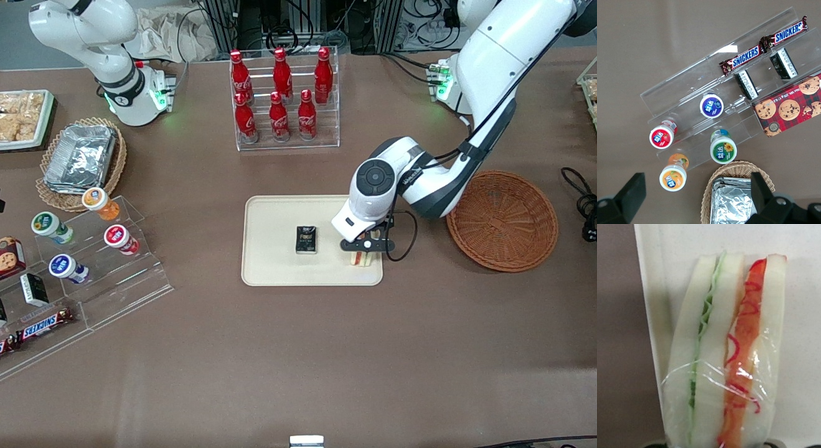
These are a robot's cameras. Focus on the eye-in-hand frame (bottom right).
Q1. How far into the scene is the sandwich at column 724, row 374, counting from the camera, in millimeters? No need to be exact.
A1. The camera is 114 mm from the sandwich at column 724, row 374.

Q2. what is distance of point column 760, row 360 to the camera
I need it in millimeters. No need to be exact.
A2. Around 118 mm.

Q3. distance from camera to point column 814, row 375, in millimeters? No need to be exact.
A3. 195 mm from the camera.

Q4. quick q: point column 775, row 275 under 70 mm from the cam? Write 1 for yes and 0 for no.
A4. 0

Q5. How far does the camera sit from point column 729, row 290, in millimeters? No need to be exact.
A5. Looks like 140 mm.

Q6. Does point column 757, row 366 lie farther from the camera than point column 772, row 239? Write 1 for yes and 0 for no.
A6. 0

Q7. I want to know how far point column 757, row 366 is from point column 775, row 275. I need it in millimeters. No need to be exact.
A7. roughly 53 mm

